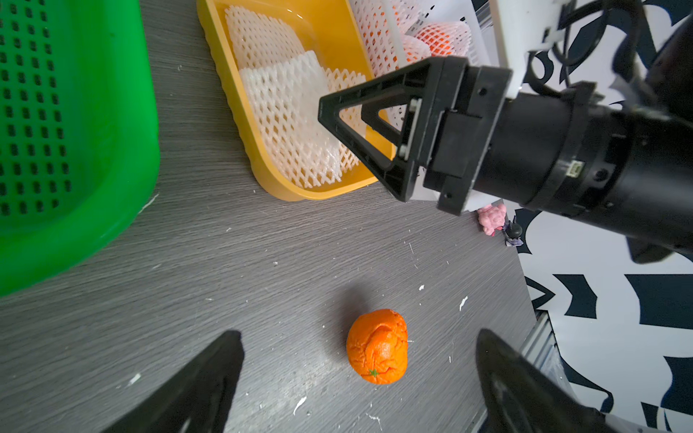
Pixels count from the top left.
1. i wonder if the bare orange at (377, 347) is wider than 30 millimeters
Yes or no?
yes
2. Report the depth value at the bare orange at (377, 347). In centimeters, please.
Its depth is about 22.9 centimeters.
